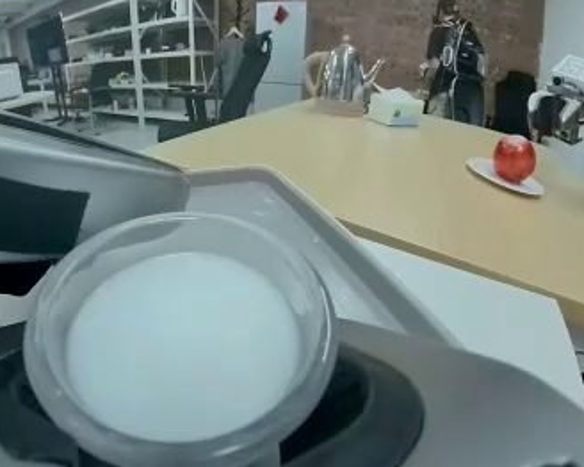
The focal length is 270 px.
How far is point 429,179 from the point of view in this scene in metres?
0.426

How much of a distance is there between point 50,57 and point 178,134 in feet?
10.266

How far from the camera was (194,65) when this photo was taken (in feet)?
8.669

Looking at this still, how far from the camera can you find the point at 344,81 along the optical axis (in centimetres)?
76.2

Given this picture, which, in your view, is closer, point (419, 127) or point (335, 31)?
point (419, 127)

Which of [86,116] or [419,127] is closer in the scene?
[419,127]

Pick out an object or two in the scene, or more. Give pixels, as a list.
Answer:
- clear glass cup (178, 359)

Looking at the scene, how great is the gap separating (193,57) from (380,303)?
3320 millimetres

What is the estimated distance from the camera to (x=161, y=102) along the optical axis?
3.433 m

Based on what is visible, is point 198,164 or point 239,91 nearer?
point 198,164

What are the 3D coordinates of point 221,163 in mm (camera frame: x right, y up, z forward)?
(-98, 101, 372)

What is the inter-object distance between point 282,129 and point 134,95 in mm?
3865

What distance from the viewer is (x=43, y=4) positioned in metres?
2.566

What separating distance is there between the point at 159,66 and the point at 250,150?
397.8 centimetres

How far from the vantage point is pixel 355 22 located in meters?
2.543

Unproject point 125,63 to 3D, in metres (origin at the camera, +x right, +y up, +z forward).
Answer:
(-2.351, 2.546, 2.956)

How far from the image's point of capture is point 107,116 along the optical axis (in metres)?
3.405

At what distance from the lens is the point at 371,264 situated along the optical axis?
176 millimetres
